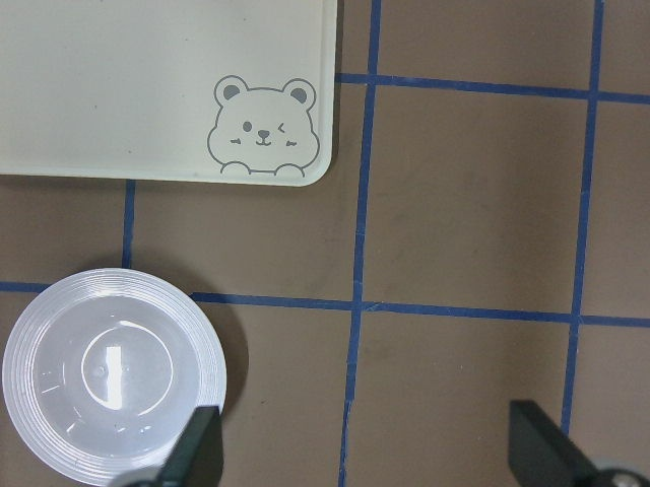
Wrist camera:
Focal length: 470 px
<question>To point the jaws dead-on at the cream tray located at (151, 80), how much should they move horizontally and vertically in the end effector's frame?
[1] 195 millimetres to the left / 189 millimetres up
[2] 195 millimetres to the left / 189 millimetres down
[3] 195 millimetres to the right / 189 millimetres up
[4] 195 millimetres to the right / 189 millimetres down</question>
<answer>1</answer>
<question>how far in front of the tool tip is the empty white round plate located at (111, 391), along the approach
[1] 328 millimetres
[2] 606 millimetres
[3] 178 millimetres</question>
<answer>1</answer>
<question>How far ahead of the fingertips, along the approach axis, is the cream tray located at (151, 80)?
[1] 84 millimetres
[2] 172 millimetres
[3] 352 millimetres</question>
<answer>3</answer>
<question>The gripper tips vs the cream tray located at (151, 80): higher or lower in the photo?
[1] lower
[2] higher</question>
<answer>1</answer>
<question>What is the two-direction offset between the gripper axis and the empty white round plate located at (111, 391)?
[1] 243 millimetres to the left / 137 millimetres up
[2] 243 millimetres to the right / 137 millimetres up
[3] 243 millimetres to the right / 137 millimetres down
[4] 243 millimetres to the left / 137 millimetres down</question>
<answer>4</answer>
